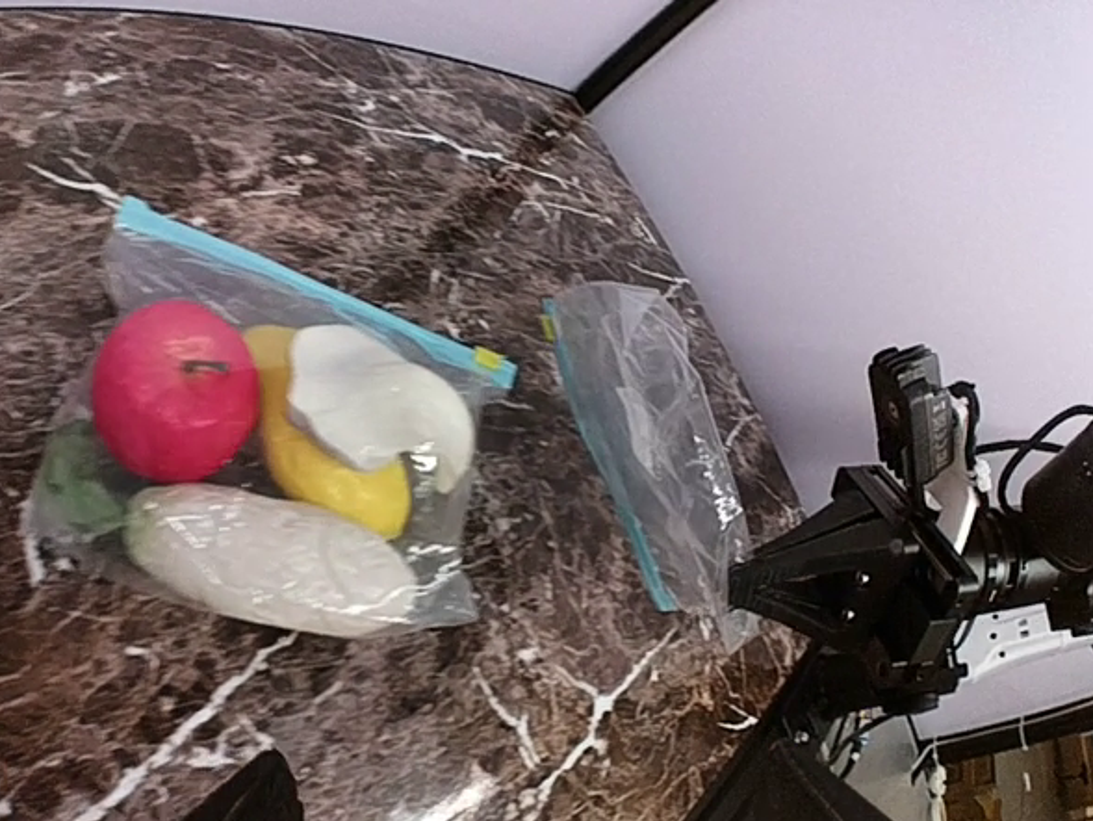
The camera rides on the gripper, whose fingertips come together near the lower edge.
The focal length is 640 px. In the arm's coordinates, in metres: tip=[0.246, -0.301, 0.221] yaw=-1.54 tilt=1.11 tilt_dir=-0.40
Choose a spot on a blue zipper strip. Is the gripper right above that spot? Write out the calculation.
Blue zipper strip: at (136, 218)
Going straight down, the gripper lands at: (221, 766)
Error right in the image ≈ -0.107 m
Error up in the image ≈ 0.231 m
Image right, in the arm's axes = (cos(yaw), sin(yaw)) = (cos(-1.54), sin(-1.54)) = (0.031, -1.000)
Image up, in the arm's axes = (-sin(yaw), cos(yaw)) = (1.000, 0.031)
Move = error right * image right + error up * image up = -0.107 * (0.031, -1.000) + 0.231 * (1.000, 0.031) = (0.228, 0.114) m
Target = tip + move = (0.246, -0.301) + (0.228, 0.114) = (0.474, -0.187) m
Length of the move = sqrt(0.228^2 + 0.114^2) = 0.255 m
Lined up (within 0.02 m)? 0.255 >= 0.02, so no
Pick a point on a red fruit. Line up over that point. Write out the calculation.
Red fruit: at (173, 370)
Going straight down, the gripper lands at: (221, 766)
Error right in the image ≈ -0.061 m
Error up in the image ≈ 0.141 m
Image right, in the arm's axes = (cos(yaw), sin(yaw)) = (cos(-1.54), sin(-1.54)) = (0.031, -1.000)
Image up, in the arm's axes = (-sin(yaw), cos(yaw)) = (1.000, 0.031)
Move = error right * image right + error up * image up = -0.061 * (0.031, -1.000) + 0.141 * (1.000, 0.031) = (0.139, 0.065) m
Target = tip + move = (0.246, -0.301) + (0.139, 0.065) = (0.385, -0.236) m
Length of the move = sqrt(0.139^2 + 0.065^2) = 0.153 m
Lined up before moving (within 0.02 m)? 0.153 >= 0.02, so no
